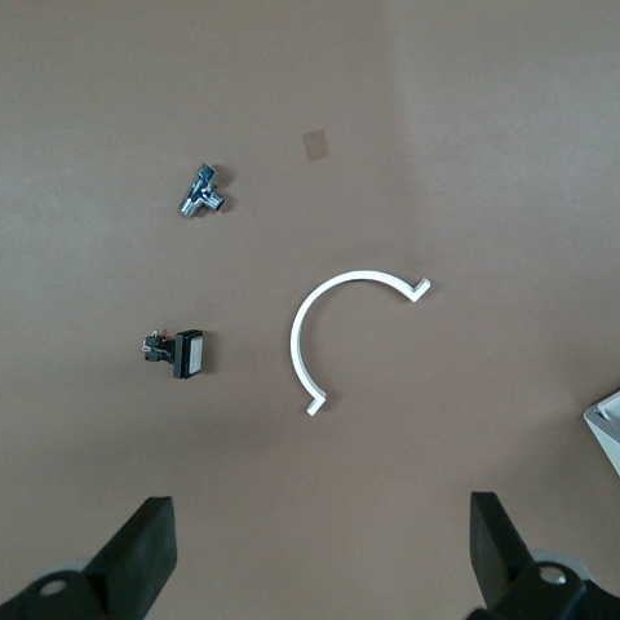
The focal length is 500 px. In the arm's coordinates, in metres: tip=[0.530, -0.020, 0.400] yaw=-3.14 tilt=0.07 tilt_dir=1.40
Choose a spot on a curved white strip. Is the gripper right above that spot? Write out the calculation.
Curved white strip: at (413, 293)
Spot straight below the gripper: (352, 314)
Error right in the picture ≈ 0.067 m
Error up in the picture ≈ 0.023 m
Picture right, in the arm's axes = (cos(yaw), sin(yaw)) = (cos(-3.14), sin(-3.14)) = (-1.000, -0.002)
Picture up, in the arm's axes = (-sin(yaw), cos(yaw)) = (0.002, -1.000)
Move = error right × picture right + error up × picture up = 0.067 × (-1.000, -0.002) + 0.023 × (0.002, -1.000) = (-0.067, -0.023) m
Target = tip + move = (0.530, -0.020) + (-0.067, -0.023) = (0.463, -0.043) m
Distance to move = √((-0.067)² + (-0.023)²) = 0.071 m
Lined up (within 0.02 m)? 0.071 ≥ 0.02, so no
